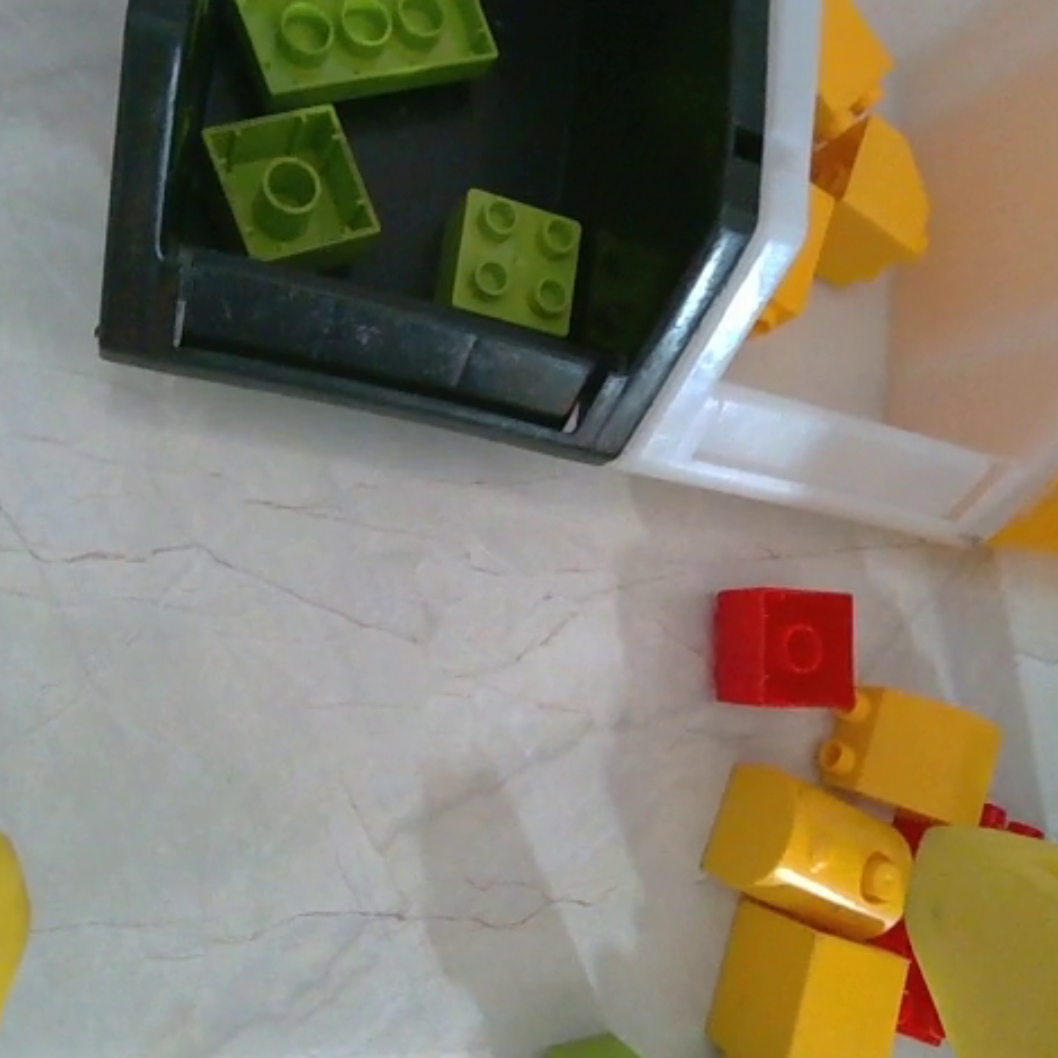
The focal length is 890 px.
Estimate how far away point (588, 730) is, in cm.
23.9
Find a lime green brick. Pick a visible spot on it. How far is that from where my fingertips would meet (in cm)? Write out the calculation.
Where the fingertips would meet: pixel (465, 877), depth: about 9.3 cm
Lime green brick: pixel (512, 253), depth: about 22.0 cm
Ahead = object depth - fingertip depth = 22.0 - 9.3 = 12.7 cm
Right of the fingertips: about 1.3 cm
Down from the fingertips: about -10.7 cm
Straight-line distance = sqrt(ahead^2 + right^2 + down^2) = sqrt(12.7^2 + 1.3^2 + (-10.7)^2) = 16.7 cm
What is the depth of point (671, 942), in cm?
24.1
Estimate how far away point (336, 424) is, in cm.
22.3
